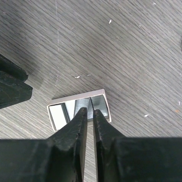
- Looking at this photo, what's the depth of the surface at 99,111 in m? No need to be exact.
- It's about 0.13 m away.
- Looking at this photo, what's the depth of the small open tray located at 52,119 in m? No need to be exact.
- It's about 0.16 m away.
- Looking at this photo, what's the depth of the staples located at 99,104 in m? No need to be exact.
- It's about 0.15 m away.
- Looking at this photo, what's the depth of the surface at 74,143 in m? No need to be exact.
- It's about 0.08 m away.
